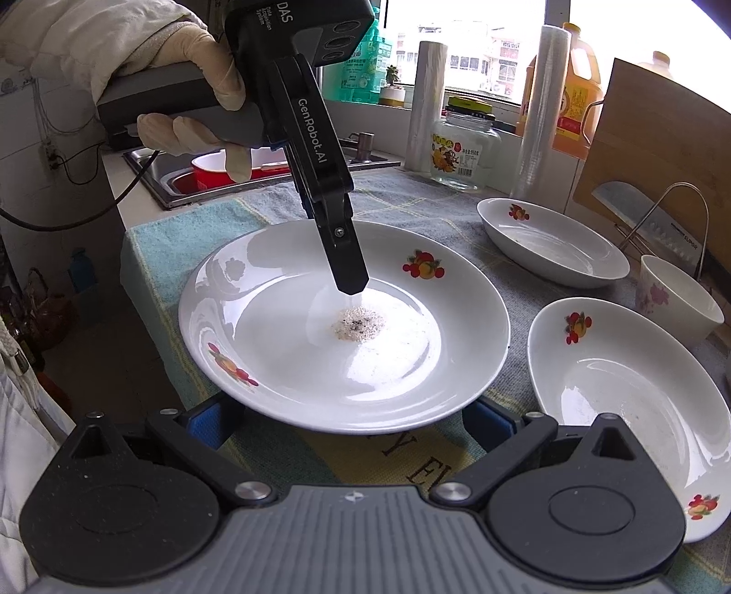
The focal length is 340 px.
How far does the camera sit from the point at column 512, row 395, in centimetres? Reply in plain English.

Looking through the camera, the point at column 512, row 395 is about 16.9 cm away.

Next, the distance between the point at column 271, row 188 and the point at column 618, row 395. Answer in centimetres. Reply in plain English.

The vector from the point at column 271, row 188 to the point at column 618, row 395 has a length of 40.6 cm.

The point at column 477, row 343: less than 9.5 cm from camera? (yes/no)

No.

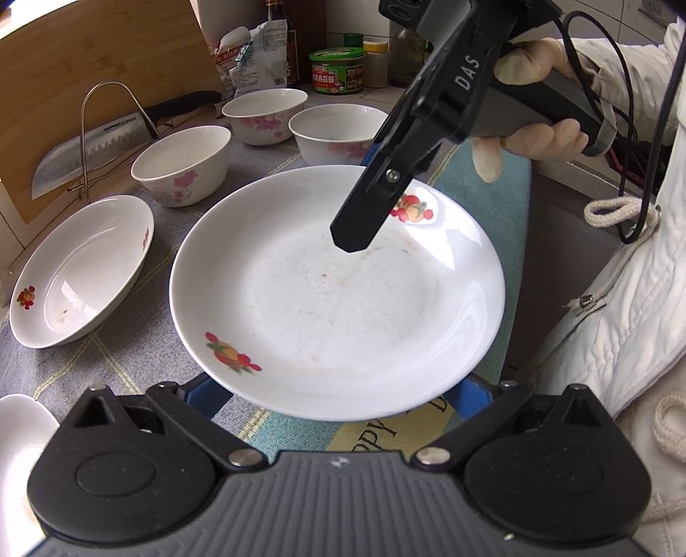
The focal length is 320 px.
How far does the camera sit from the point at column 194, row 402, in centimetres? Reply in plain English.

Looking through the camera, the point at column 194, row 402 is about 9.8 cm away.

Next, the distance between the point at column 227, row 366 and the point at column 146, row 258. Answer in centimetres. Reply in plain English.

The vector from the point at column 227, row 366 to the point at column 146, row 258 has a length of 18.9 cm.

The point at column 457, row 79: less than 4 cm from camera? (yes/no)

No.

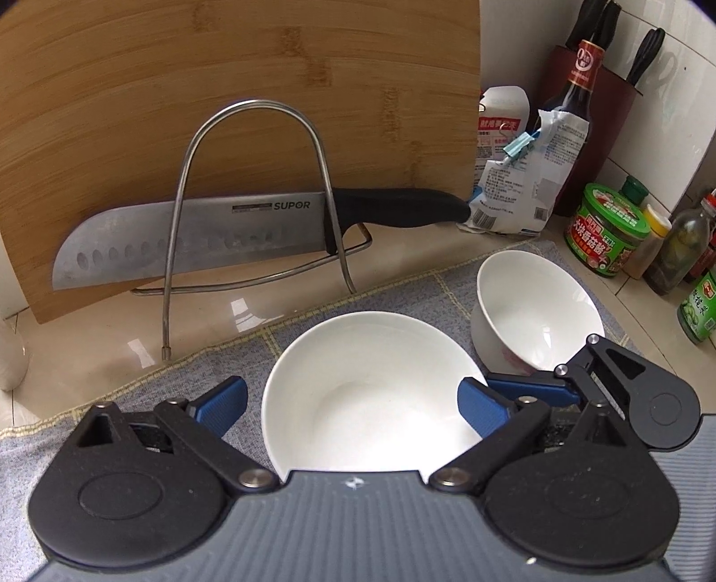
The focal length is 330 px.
How far does the camera sit from the point at column 415, row 356, in centimetres? Reply in plain English.

Looking through the camera, the point at column 415, row 356 is about 18.3 cm away.

Next, the distance between the point at column 240, row 447 and the point at column 637, row 244. Answer in centimetres. Reply in plain English.

The vector from the point at column 240, row 447 to the point at column 637, row 244 has a length of 44.3 cm.

The point at column 637, row 244: less than 20 cm from camera? (yes/no)

No.

